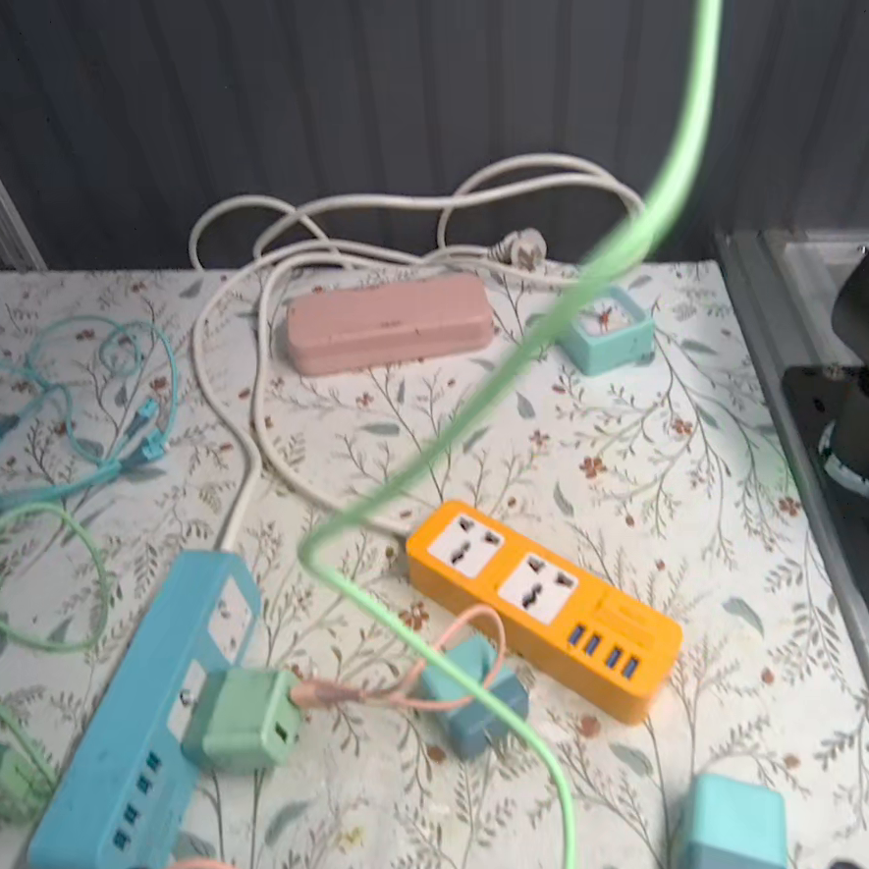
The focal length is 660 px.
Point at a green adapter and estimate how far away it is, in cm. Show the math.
Position in the image: (244, 722)
Opposite edges: (191, 718), (302, 724)
Span in the image = sqrt((302 - 191)**2 + (724 - 718)**2) = 111 px
Real span ~ 5.1 cm
Distance = focal length * real span / span in the image = 660 * 5.1 / 111 = 30.3 cm
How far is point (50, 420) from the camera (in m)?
0.51
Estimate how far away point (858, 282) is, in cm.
35.9
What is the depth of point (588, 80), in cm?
56.4
